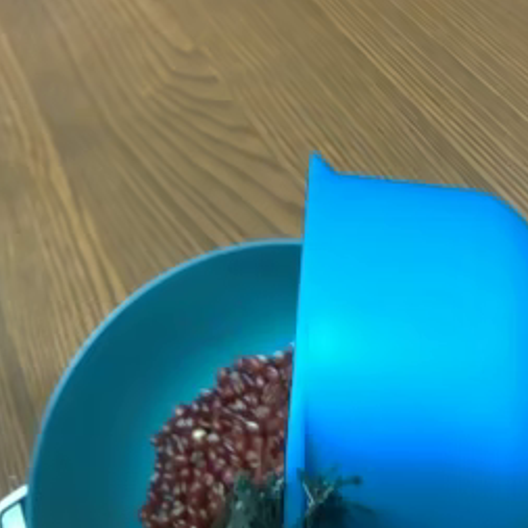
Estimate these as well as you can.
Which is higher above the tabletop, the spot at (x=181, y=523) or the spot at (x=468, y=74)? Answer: The spot at (x=181, y=523)
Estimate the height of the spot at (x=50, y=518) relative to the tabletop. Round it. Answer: About 0.09 m
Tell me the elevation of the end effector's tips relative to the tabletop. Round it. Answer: About 0.23 m
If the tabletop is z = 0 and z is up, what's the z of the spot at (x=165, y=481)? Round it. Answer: About 0.05 m
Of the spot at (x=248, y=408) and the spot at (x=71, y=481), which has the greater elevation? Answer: The spot at (x=71, y=481)
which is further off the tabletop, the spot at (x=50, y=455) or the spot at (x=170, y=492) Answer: The spot at (x=50, y=455)
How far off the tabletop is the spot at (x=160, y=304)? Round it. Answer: About 0.09 m
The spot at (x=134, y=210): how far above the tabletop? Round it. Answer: About 0.00 m
